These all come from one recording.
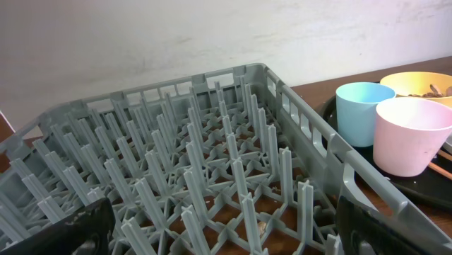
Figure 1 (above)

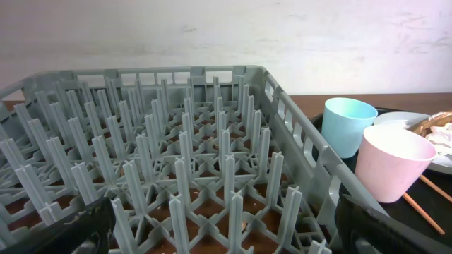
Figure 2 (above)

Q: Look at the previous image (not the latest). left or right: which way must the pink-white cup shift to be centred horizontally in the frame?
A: left
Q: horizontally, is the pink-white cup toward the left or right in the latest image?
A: right
